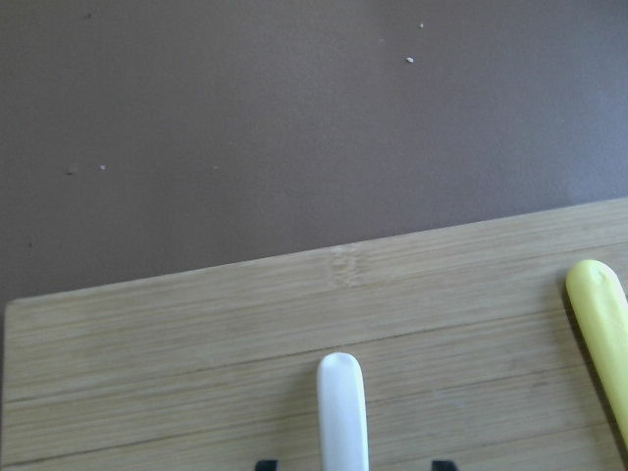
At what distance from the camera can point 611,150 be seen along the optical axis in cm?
22.5

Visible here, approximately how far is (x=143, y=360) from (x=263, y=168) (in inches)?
4.05

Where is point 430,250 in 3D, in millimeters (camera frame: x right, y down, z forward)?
(49, 7, 194)

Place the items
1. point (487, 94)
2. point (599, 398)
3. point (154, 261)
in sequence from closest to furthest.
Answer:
point (599, 398) → point (154, 261) → point (487, 94)

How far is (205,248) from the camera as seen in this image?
212 mm

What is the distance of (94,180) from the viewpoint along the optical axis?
0.733 feet

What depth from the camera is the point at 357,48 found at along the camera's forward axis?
245 millimetres

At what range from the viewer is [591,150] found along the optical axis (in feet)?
0.739

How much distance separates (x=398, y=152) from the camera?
22.6cm

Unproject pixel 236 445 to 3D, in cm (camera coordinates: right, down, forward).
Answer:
(-3.0, 8.0, 17.2)

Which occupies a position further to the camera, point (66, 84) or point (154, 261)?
point (66, 84)

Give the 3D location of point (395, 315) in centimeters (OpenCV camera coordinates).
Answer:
(3.3, 3.3, 18.5)

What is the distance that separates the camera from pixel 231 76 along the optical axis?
0.241 metres

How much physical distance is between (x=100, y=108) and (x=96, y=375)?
0.136 m

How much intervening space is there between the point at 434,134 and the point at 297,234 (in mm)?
86

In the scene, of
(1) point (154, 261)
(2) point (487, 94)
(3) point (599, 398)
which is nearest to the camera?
(3) point (599, 398)

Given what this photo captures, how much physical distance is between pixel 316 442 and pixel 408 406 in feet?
0.124

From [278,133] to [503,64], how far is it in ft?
0.413

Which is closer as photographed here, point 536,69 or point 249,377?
point 249,377

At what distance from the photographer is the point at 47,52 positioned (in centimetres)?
24.6

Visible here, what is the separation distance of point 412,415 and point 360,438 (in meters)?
0.025

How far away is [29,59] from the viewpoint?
24.5 centimetres

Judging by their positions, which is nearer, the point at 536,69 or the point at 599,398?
the point at 599,398
